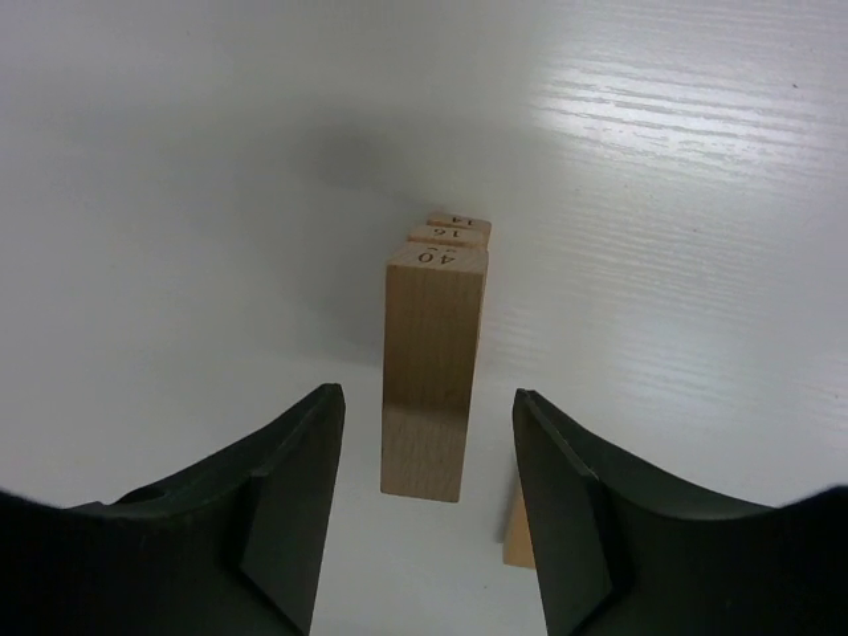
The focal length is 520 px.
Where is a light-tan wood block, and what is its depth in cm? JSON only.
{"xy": [440, 219], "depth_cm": 20.2}
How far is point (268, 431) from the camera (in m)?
0.105
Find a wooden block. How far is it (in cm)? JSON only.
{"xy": [433, 281], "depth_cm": 13.3}
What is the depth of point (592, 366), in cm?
22.8
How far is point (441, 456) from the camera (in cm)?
15.3
